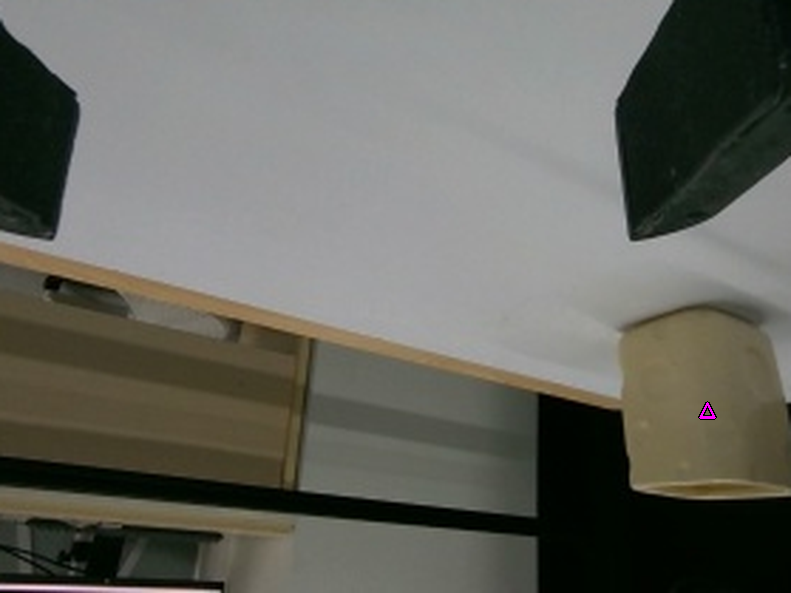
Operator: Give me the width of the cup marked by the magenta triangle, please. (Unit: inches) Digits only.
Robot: 4
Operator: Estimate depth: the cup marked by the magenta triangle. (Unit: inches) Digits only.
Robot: 14
